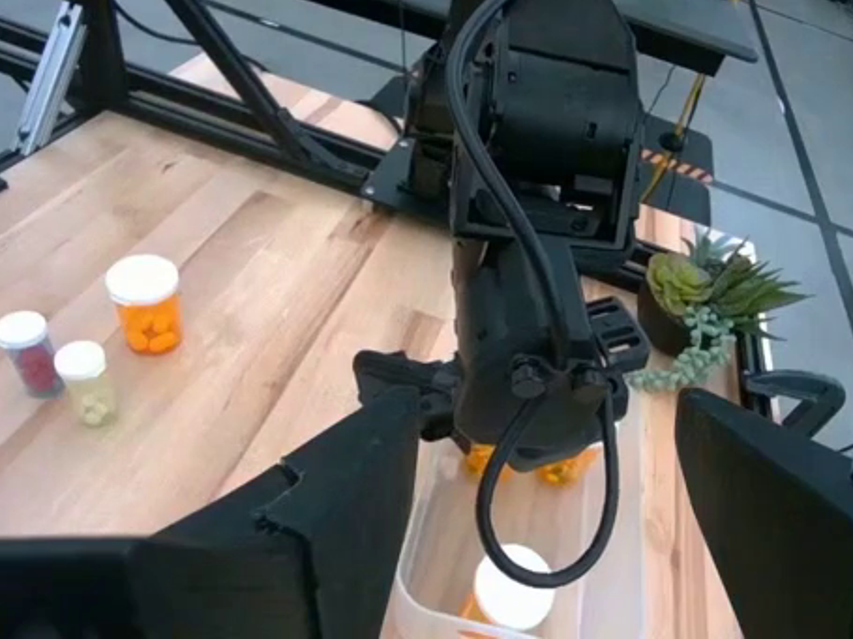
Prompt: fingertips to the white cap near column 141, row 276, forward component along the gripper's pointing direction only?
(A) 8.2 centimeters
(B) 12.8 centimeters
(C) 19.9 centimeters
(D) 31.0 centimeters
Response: D

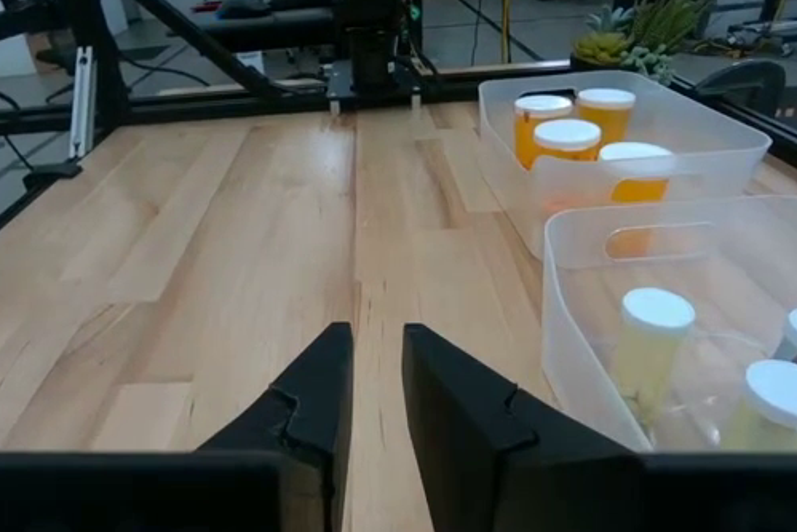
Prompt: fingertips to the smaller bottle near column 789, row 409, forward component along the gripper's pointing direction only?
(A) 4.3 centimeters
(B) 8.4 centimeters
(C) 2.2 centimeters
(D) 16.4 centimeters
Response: A

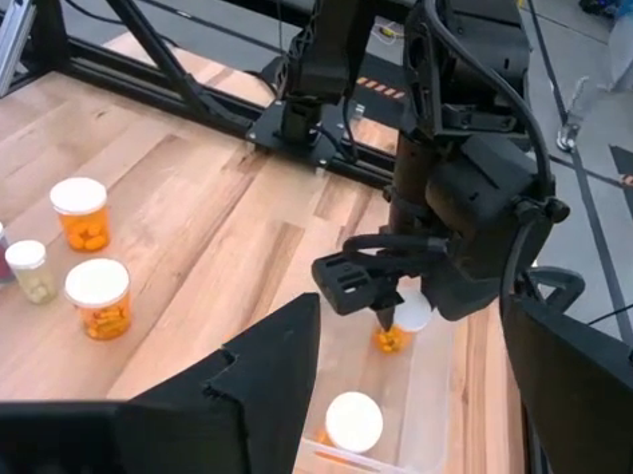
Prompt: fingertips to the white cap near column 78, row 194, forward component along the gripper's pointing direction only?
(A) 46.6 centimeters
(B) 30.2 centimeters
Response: B

